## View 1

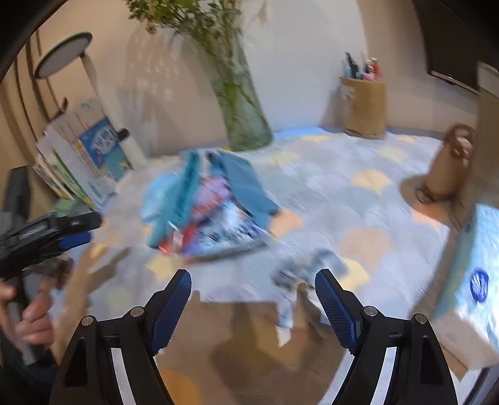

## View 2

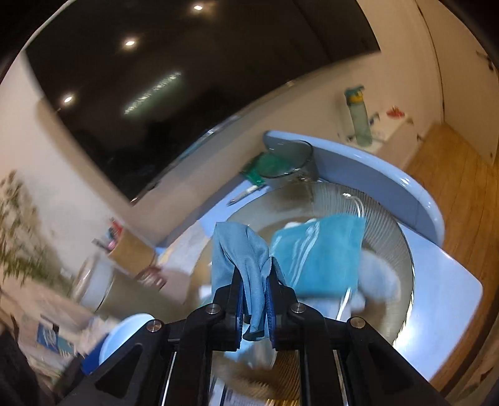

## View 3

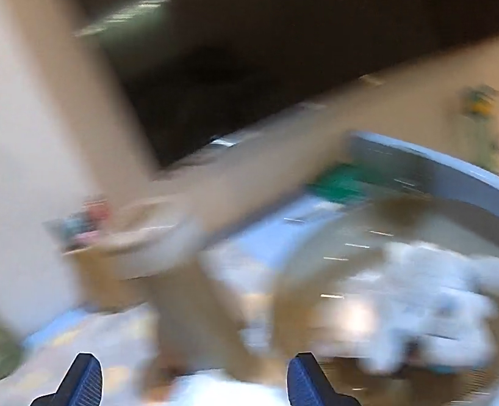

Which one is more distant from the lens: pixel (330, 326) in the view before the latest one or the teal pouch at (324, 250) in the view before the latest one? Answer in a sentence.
In terms of distance to the camera, between pixel (330, 326) in the view before the latest one and the teal pouch at (324, 250) in the view before the latest one the larger belongs to the teal pouch at (324, 250) in the view before the latest one.

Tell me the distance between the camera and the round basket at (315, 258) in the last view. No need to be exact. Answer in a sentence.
The round basket at (315, 258) in the last view sits 41 centimeters from the camera.

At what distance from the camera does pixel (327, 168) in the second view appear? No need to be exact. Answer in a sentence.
In camera coordinates, pixel (327, 168) in the second view has a depth of 32 centimeters.

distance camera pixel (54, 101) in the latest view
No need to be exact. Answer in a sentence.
The distance between the lens and pixel (54, 101) in the latest view is 48 centimeters.

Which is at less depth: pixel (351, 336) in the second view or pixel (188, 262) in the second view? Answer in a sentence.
Depth-wise, of pixel (351, 336) in the second view and pixel (188, 262) in the second view, the nearer is pixel (351, 336) in the second view.

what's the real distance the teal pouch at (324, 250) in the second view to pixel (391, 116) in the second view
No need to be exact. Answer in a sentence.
The teal pouch at (324, 250) in the second view and pixel (391, 116) in the second view sit about 94 centimeters from each other.

